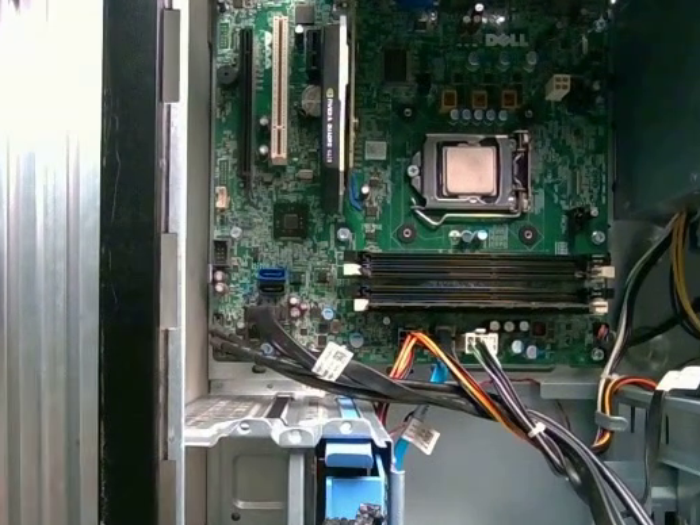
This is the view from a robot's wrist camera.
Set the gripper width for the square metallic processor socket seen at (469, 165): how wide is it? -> about 3.3 cm
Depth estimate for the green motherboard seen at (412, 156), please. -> about 32.9 cm
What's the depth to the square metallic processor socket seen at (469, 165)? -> about 32.4 cm
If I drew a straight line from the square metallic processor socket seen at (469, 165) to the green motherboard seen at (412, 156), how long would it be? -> about 3.5 cm
